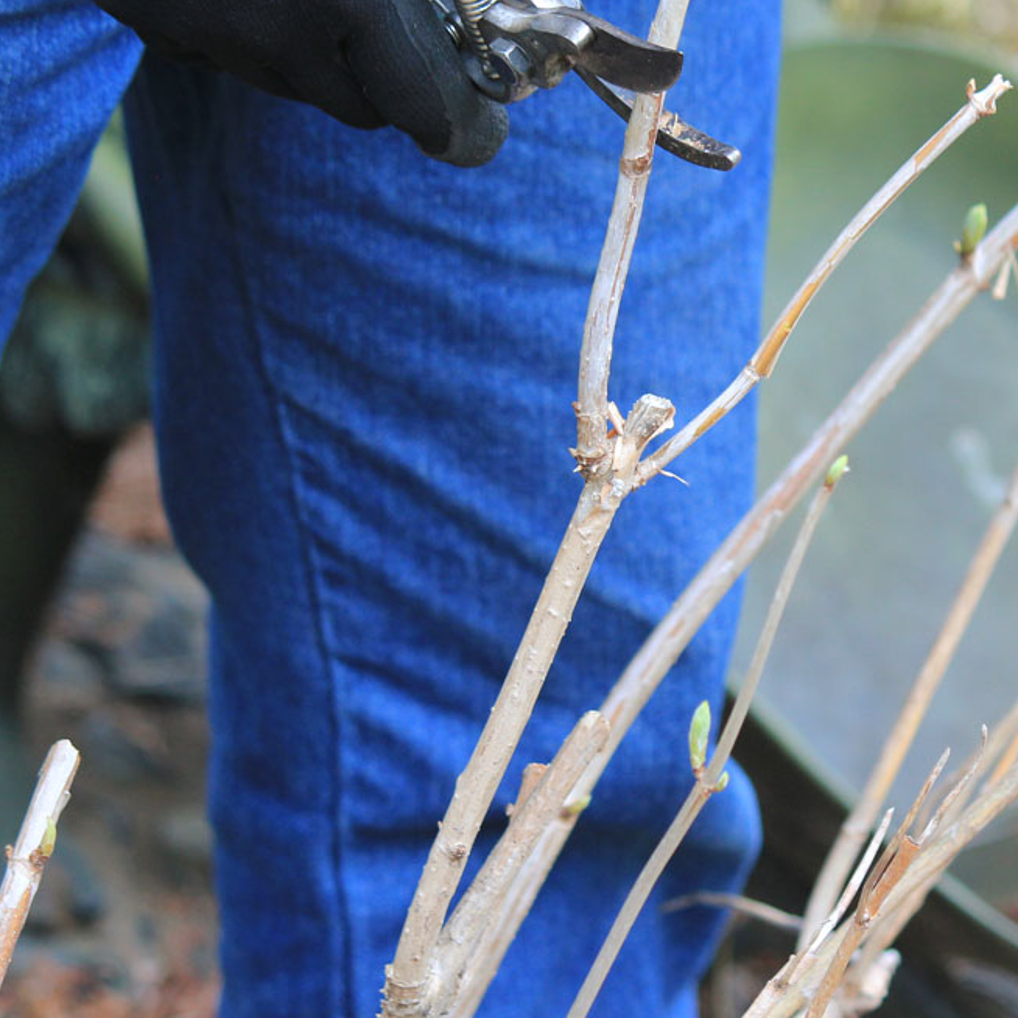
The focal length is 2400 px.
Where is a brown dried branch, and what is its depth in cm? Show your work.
Location: (830, 266)
Opposite edges: (638, 483), (998, 75)
Size in pixels = √((998 − 638)² + (483 − 75)²) = 544 px
Actual size ≈ 14.9 cm
Depth = focal length × actual size ÷ size in pixels = 2400 × 14.9 ÷ 544 = 65.7 cm
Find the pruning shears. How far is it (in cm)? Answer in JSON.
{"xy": [536, 24], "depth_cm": 73.8}
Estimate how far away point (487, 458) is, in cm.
92.5
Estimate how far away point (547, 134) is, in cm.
90.0
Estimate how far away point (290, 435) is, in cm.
93.7
